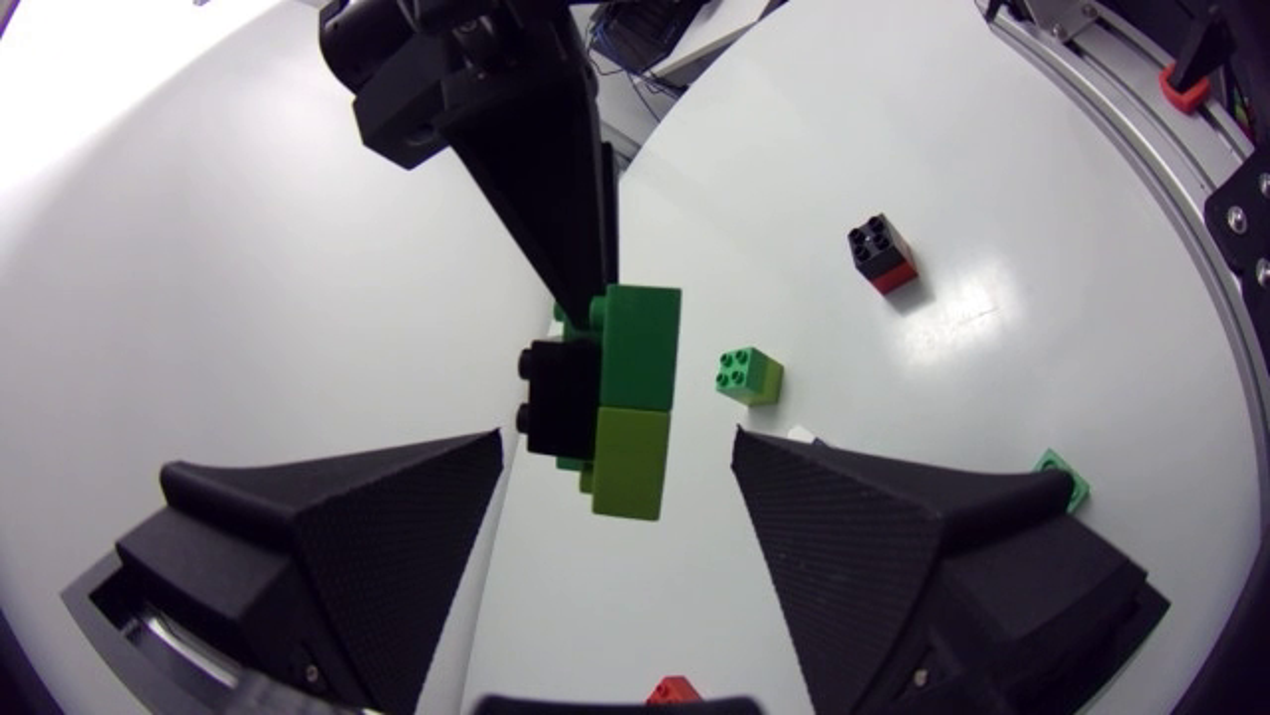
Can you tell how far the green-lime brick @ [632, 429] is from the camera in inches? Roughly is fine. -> approx. 5 in
